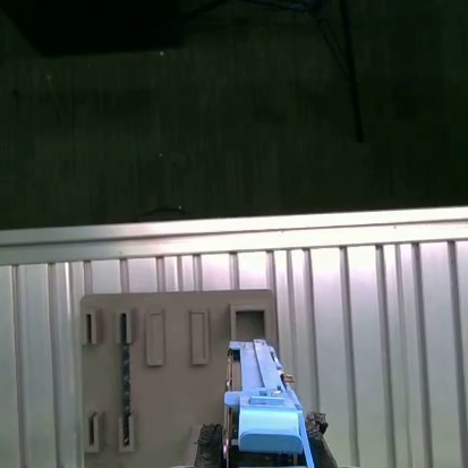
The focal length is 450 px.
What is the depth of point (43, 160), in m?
1.312
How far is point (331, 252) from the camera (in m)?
0.489
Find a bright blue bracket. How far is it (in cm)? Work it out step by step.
Location: (272, 426)
Endpoints: (238, 435), (305, 428)
Size in pixels = √((305 - 238)² + (435 - 428)²) = 67 px
Actual size ≈ 2.0 cm
Depth = focal length × actual size / size in pixels = 450 × 2.0 / 67 = 13.4 cm
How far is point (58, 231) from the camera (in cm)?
48.5
